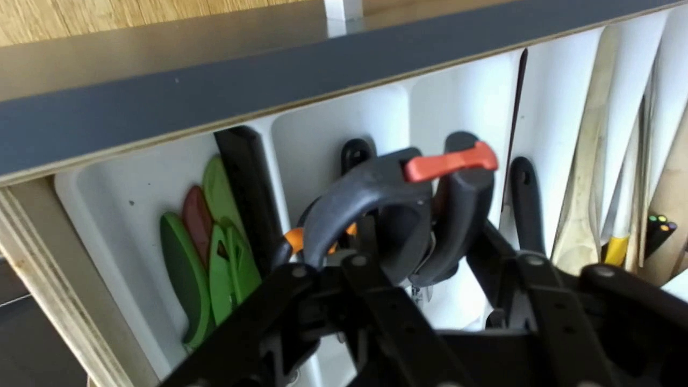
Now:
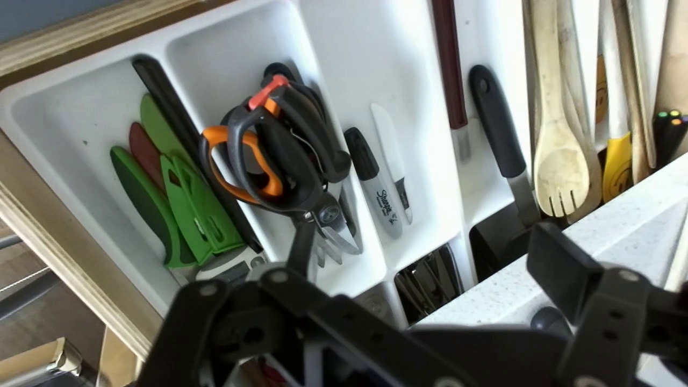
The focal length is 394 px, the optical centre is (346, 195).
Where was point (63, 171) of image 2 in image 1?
[112, 245]
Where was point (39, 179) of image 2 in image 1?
[87, 258]
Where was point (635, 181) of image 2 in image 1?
hidden
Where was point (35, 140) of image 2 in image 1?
[91, 209]
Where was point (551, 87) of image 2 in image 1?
[583, 189]
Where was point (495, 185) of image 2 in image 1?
hidden
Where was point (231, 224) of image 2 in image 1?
hidden
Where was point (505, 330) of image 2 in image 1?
on the gripper
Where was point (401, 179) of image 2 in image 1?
hidden
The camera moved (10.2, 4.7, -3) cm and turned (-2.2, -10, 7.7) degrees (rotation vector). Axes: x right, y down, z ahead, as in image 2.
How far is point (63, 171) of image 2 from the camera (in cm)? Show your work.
In image 1: (112, 245)
Lens distortion: small
With the camera's turn undone = (112, 245) rotated by (2.2, 10, -7.7) degrees = (205, 250)
Disparity in x = 205 - 63 = 142 px
Pixels from centre = 205 - 346 = -141 px
Depth = (focal length * move right - pixels from centre * move ahead) / disparity = (394 * 10.2 - (-141) * (-3)) / 142 = (4018.8 - 423) / 142 = 3595.8 / 142 = 25.3 cm
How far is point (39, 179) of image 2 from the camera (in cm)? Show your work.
In image 1: (87, 258)
Lens distortion: small
With the camera's turn undone = (87, 258) rotated by (2.2, 10, -7.7) degrees = (186, 264)
Disparity in x = 186 - 39 = 147 px
Pixels from centre = 186 - 346 = -160 px
Depth = (focal length * move right - pixels from centre * move ahead) / disparity = (394 * 10.2 - (-160) * (-3)) / 147 = (4018.8 - 480) / 147 = 3538.8 / 147 = 24.1 cm
